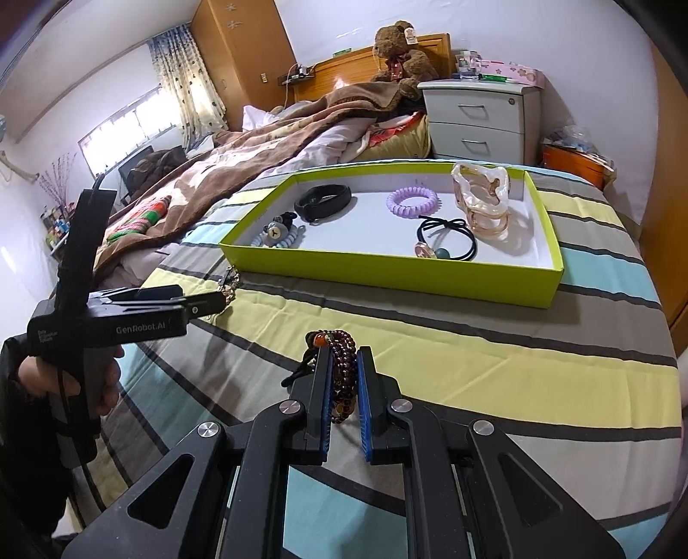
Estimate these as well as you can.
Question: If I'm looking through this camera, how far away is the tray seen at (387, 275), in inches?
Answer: 6.7 in or so.

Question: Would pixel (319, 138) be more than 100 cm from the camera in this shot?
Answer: No

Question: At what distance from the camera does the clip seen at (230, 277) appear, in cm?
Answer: 24.3 cm from the camera.

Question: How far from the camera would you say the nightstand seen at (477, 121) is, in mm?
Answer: That's 693 mm.

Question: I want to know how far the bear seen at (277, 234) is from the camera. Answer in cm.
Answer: It's about 23.7 cm away.

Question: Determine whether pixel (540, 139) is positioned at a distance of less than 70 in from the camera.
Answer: Yes

